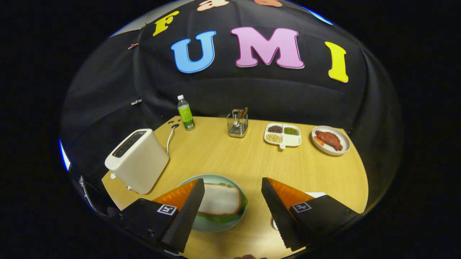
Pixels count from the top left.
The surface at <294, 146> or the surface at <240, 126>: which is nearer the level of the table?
the surface at <294, 146>
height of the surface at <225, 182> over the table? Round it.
about 2 cm
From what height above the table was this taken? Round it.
about 31 cm
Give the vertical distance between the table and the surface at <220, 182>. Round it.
about 2 cm
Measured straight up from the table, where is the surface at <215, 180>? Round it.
about 2 cm
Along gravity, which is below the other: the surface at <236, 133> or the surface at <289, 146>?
the surface at <289, 146>
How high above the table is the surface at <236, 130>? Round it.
about 3 cm
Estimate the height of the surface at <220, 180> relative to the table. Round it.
about 2 cm
